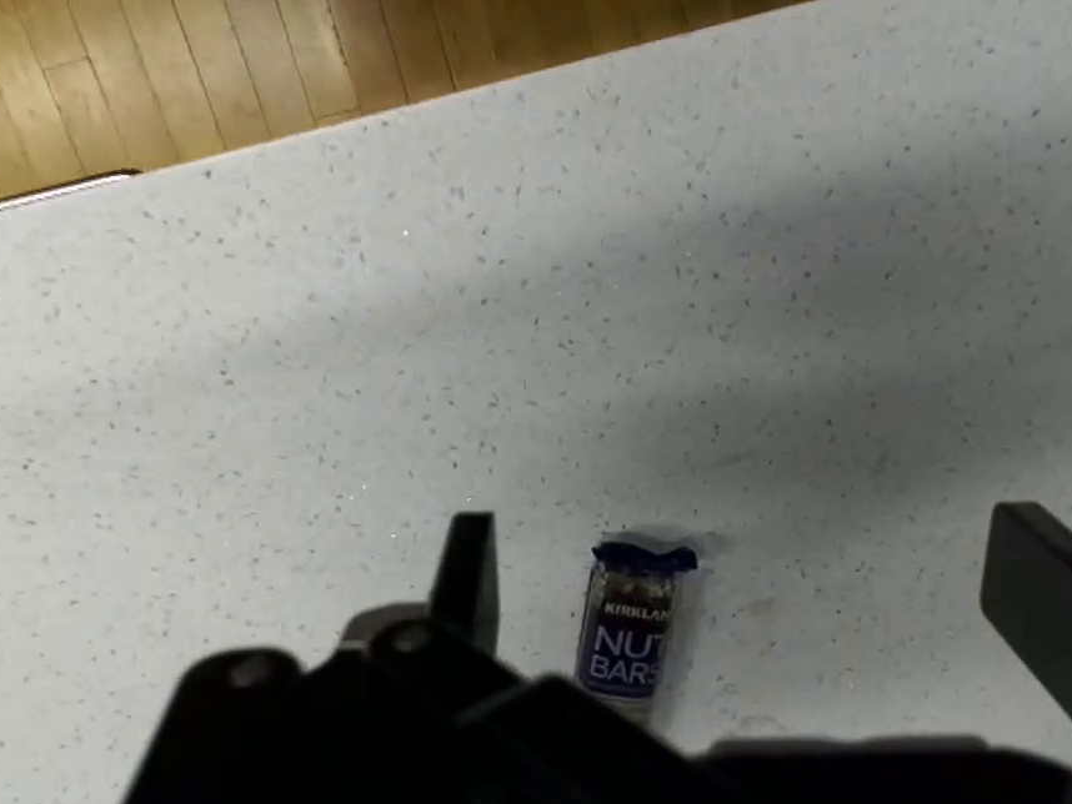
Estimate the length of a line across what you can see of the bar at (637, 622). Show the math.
True size: about 3.7 cm
Endpoints: (584, 606), (671, 633)
Apparent size = sqrt((671 - 584)^2 + (633 - 606)^2) = 91 px
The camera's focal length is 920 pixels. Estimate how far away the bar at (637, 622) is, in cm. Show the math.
Depth = focal length * true size / apparent size = 920 * 3.7 / 91 = 37.4 cm
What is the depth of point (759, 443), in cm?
36.0
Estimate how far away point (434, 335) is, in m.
0.336
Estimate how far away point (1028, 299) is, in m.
0.344
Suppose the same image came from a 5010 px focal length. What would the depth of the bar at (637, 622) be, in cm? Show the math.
Depth = focal length * true size / apparent size = 5010 * 3.7 / 91 = 203.7 cm
